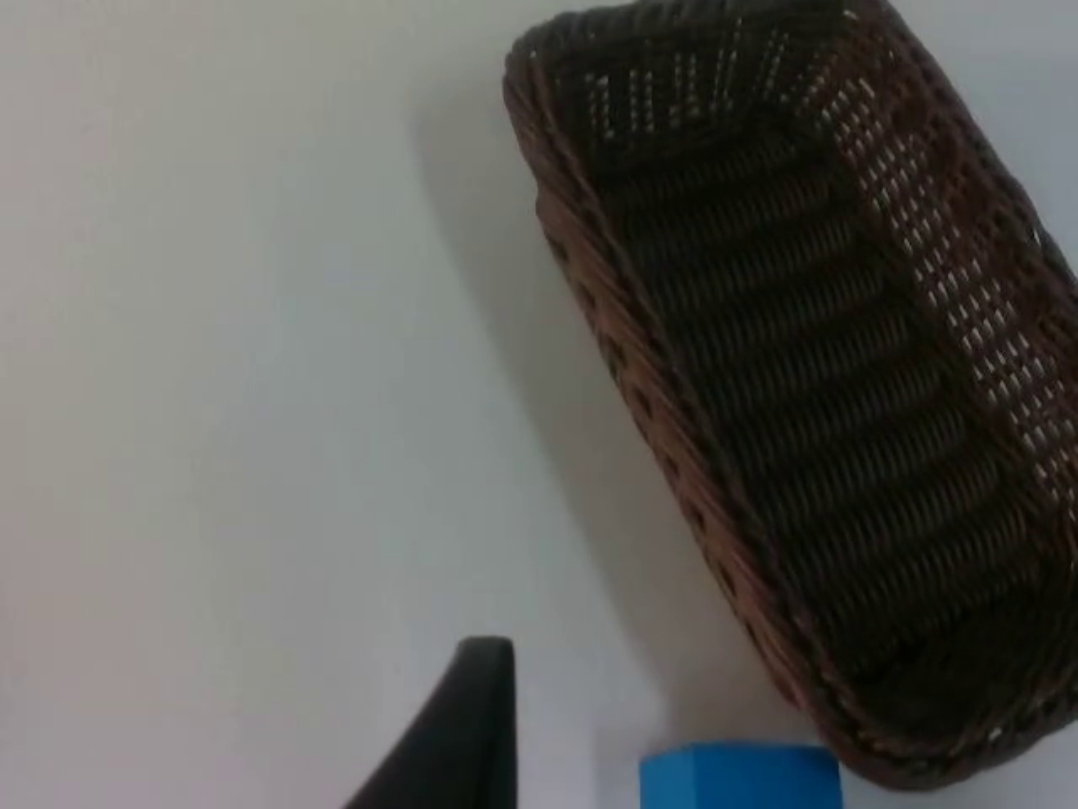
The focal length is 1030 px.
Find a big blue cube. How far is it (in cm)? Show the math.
Location: (738, 781)
Edges: (639, 775), (839, 775)
Size in pixels = 839 - 639 = 200 px
Real size ≈ 6.7 cm
Distance = focal length · real size / size in pixels = 1030 · 6.7 / 200 = 34.5 cm
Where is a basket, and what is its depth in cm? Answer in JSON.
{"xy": [629, 346], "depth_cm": 37.2}
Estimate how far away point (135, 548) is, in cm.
34.7
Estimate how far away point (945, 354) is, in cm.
44.9
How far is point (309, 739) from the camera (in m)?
0.34
